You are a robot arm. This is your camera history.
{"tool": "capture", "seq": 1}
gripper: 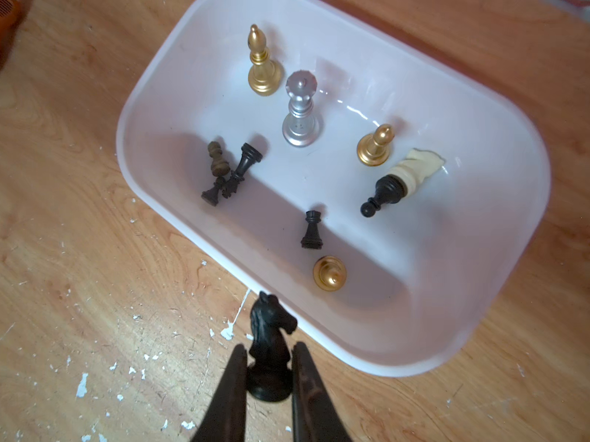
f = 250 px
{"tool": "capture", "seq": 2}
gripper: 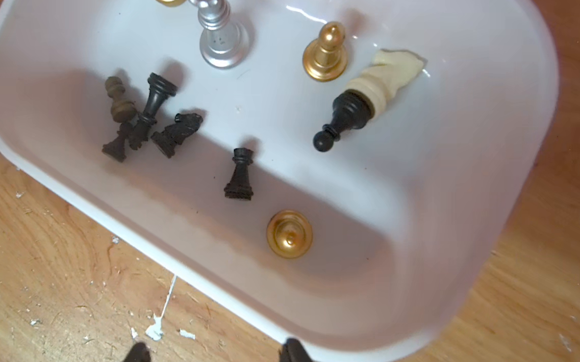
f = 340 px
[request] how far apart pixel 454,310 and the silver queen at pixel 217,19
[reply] roughly 0.157 m
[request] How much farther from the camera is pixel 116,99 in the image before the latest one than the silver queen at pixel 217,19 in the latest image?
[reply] 0.063 m
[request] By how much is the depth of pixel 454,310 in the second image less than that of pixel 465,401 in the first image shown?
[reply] 0.053 m
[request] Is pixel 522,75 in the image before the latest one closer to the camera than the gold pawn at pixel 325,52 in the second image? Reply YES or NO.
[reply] NO
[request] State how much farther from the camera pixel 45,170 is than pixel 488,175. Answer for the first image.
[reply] roughly 0.052 m
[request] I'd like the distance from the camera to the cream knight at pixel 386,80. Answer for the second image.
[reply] roughly 0.201 m
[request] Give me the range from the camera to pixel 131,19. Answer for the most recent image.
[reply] roughly 0.215 m
